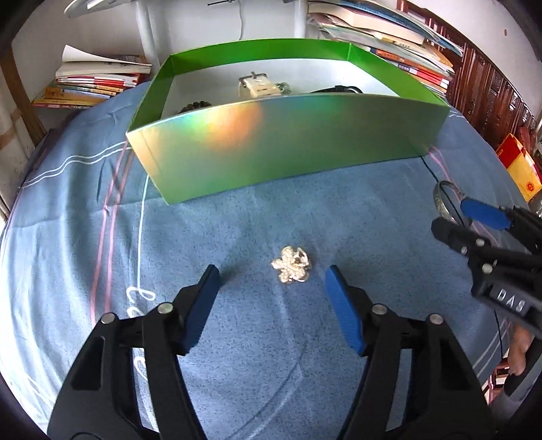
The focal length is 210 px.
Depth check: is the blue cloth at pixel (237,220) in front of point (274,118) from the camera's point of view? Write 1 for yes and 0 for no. 0
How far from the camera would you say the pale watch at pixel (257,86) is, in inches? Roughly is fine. 6 inches
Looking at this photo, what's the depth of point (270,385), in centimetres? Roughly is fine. 9 centimetres
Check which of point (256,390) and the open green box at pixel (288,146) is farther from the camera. the open green box at pixel (288,146)
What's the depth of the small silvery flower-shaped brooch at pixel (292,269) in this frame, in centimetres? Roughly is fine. 12 centimetres
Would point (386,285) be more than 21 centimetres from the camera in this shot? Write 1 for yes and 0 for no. 0
